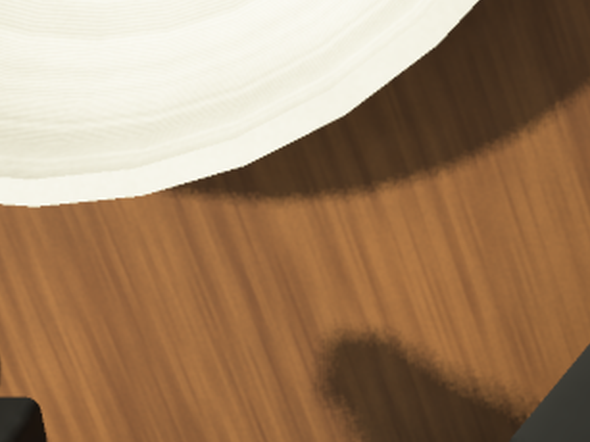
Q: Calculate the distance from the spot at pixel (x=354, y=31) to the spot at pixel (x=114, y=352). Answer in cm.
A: Just about 6.8 centimeters.
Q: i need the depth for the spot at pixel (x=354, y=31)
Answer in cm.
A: It's about 11.7 centimeters away.
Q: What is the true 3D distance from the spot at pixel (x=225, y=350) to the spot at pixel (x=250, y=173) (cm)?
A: Around 2.7 centimeters.
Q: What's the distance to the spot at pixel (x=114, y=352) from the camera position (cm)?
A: I'd say 16.0 centimeters.
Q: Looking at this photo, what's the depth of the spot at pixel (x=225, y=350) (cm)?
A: The camera is 15.6 centimeters from the spot at pixel (x=225, y=350).
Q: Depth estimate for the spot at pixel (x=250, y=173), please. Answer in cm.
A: 15.0 centimeters from the camera.
